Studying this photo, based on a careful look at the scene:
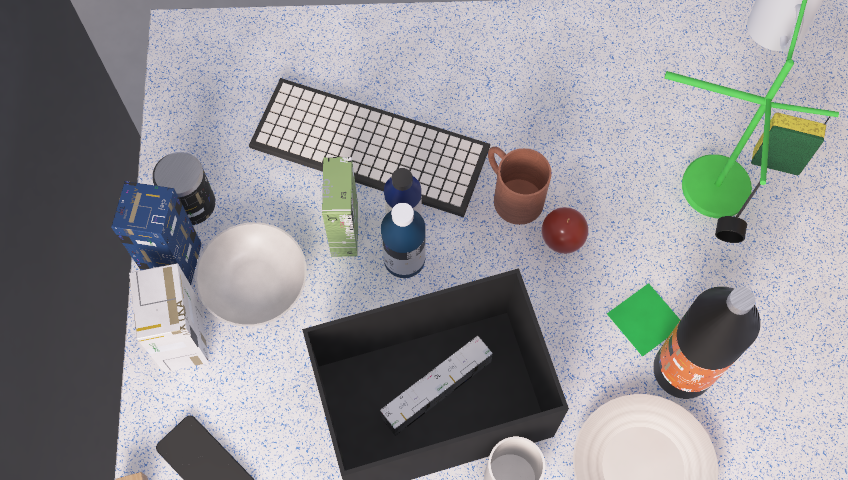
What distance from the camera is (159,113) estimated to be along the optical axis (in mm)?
1717

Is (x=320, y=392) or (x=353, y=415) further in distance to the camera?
(x=353, y=415)

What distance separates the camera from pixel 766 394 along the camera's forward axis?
60.74 inches

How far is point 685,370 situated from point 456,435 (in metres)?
0.332

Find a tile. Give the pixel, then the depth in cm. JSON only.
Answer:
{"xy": [644, 319], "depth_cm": 158.3}

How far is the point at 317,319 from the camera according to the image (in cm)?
158.5

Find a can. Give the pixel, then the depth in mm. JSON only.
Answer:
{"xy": [186, 184], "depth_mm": 1547}

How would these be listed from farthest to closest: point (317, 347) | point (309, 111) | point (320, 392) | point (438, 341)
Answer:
point (309, 111), point (438, 341), point (317, 347), point (320, 392)

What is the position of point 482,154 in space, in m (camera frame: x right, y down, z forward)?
(0.092, -0.134, 1.674)

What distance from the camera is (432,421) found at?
4.999 ft

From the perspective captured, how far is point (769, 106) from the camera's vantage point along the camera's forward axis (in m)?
1.394

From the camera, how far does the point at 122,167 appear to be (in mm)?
2076

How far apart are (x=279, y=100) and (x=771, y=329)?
83.5 centimetres

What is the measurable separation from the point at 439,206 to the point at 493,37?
327 mm

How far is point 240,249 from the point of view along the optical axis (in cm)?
161.6

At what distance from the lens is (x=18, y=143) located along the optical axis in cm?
152.2

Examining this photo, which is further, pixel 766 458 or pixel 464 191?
pixel 464 191

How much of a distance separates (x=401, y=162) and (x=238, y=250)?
28.5 cm

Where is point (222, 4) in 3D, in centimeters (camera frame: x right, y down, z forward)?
(-50.6, -59.2, 268.4)
